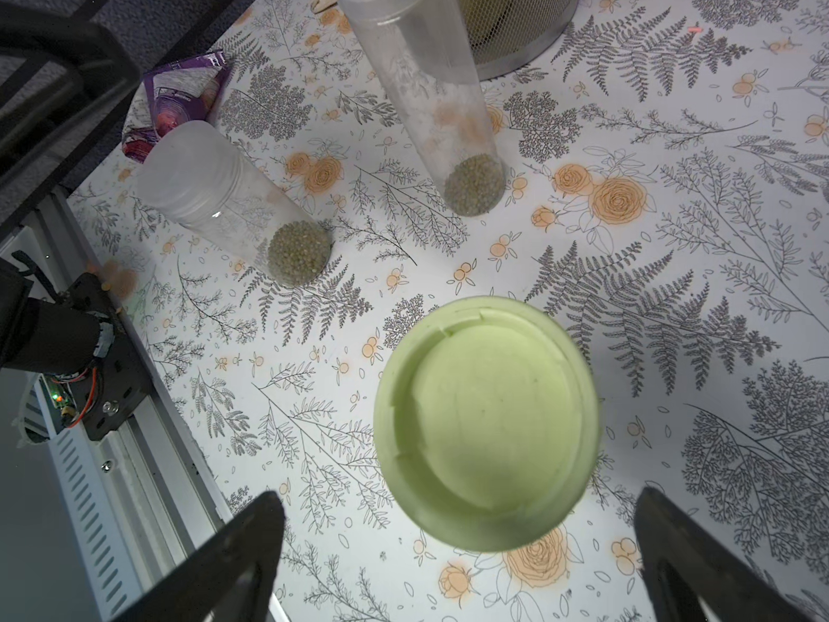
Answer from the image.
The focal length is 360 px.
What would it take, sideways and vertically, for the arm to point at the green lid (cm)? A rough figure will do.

1 centimetre to the right and 0 centimetres up

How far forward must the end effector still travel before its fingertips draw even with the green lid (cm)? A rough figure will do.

around 4 centimetres

